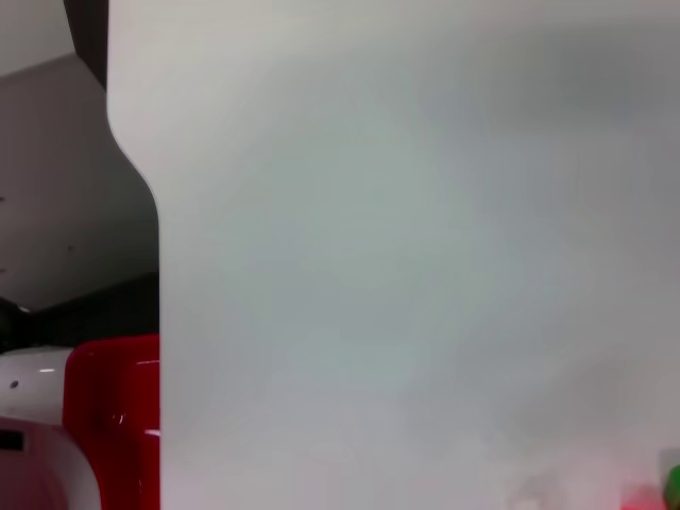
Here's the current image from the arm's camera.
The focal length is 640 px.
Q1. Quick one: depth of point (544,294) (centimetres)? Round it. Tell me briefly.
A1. Around 26 cm.

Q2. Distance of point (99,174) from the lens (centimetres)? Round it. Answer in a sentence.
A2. Point (99,174) sits about 72 cm away.

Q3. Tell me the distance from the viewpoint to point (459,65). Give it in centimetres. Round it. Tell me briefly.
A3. 30 cm.

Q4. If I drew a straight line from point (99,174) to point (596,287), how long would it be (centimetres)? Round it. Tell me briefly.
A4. Best guess: 60 cm.

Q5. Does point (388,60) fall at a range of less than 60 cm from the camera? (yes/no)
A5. yes

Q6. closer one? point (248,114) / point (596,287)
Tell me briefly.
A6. Should be point (596,287).

